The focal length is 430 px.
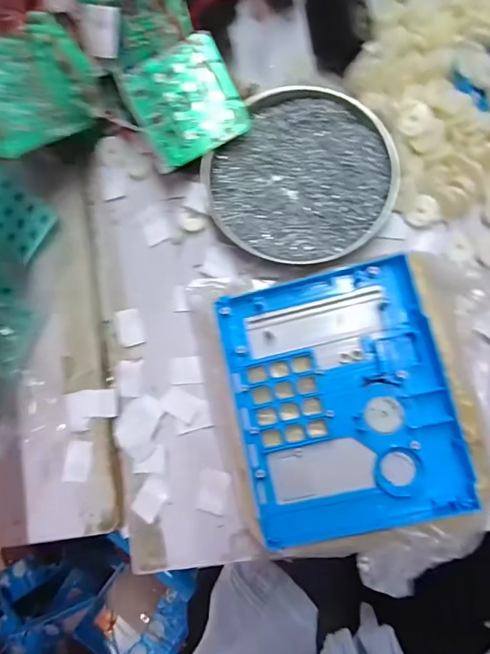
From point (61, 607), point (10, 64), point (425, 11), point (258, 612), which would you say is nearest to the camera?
point (10, 64)

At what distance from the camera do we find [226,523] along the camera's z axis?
1.032ft

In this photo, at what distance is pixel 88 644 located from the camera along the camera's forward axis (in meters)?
0.59

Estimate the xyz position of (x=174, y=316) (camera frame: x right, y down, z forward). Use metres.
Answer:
(-0.056, -0.009, 0.346)

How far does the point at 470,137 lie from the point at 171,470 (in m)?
0.32

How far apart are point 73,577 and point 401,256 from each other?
698 millimetres

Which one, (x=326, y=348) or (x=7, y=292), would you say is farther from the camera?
(x=7, y=292)

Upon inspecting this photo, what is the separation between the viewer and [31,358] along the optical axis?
1.109ft

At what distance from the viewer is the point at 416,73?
316 mm

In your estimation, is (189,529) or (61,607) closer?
(189,529)

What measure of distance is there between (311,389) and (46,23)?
12.51 inches

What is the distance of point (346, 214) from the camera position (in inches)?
12.59

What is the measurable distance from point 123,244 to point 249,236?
0.11 meters

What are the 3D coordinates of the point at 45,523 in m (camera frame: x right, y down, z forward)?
(-0.148, 0.145, 0.322)

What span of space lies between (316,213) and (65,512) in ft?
0.95

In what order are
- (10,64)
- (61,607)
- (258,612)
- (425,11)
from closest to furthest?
(10,64)
(425,11)
(258,612)
(61,607)

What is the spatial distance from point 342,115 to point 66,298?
0.26m

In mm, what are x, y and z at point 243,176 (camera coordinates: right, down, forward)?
(-1, -117, 337)

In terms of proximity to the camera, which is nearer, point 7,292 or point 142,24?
point 142,24

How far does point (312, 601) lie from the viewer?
13.82 inches

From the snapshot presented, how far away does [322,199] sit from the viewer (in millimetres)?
327

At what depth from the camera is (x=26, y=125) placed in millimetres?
290

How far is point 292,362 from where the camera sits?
0.968 feet
